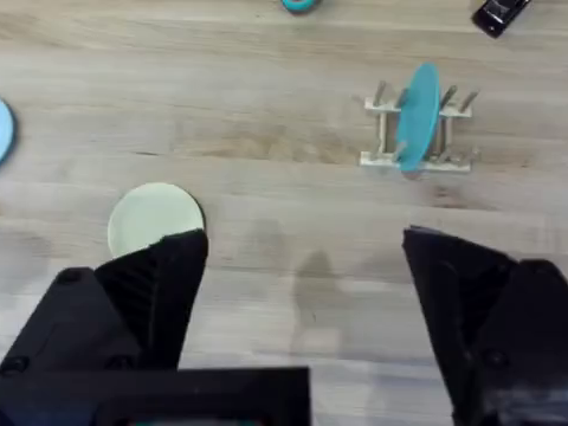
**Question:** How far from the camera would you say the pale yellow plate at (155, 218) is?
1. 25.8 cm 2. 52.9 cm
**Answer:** 2

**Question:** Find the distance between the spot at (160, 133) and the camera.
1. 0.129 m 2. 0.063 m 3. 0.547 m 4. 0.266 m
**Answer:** 3

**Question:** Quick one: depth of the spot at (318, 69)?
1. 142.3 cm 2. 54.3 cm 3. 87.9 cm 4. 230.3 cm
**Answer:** 2

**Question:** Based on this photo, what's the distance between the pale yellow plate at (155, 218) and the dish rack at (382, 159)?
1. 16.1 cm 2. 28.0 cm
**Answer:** 2

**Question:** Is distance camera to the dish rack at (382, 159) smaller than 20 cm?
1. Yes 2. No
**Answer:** 2

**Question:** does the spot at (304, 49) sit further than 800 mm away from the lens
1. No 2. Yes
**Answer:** 1

